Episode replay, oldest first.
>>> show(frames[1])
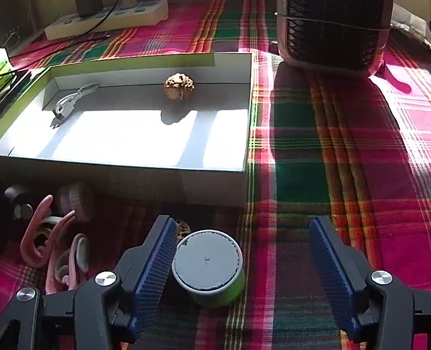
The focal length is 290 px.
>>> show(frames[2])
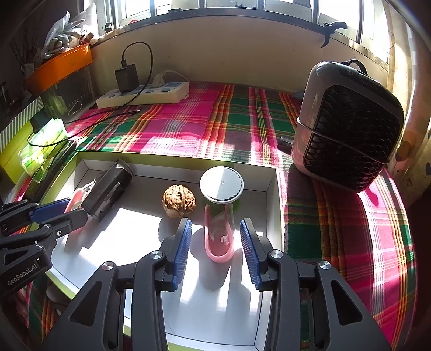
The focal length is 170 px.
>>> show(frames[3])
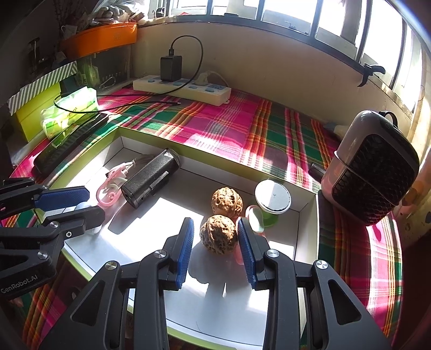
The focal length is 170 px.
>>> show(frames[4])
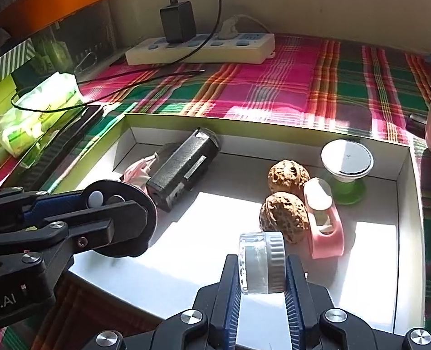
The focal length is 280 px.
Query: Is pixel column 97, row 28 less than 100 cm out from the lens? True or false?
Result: True
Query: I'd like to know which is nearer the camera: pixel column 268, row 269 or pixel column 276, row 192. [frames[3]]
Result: Pixel column 268, row 269 is in front.
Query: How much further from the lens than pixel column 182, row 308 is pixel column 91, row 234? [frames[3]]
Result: About 2.3 cm further away.
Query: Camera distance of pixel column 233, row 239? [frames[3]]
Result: 11.5 cm, roughly.
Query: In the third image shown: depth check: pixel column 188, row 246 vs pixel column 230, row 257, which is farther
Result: I think pixel column 230, row 257.
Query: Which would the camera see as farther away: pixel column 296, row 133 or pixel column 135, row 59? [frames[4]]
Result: That's pixel column 135, row 59.
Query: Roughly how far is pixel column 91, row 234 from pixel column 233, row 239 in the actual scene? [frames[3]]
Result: ~13.1 cm
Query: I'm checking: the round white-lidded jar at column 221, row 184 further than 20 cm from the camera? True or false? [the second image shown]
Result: False
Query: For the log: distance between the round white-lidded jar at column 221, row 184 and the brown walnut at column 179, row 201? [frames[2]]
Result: Roughly 3.6 cm in a straight line.
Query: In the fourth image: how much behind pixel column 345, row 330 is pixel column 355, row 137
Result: It's 10.7 cm farther away.
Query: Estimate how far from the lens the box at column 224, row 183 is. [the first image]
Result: 17.2 cm.
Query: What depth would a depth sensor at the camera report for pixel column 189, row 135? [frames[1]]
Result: 23.4 cm from the camera.
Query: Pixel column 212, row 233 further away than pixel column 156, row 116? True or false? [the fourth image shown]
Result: False
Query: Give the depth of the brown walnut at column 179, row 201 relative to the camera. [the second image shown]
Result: About 13.1 cm from the camera.
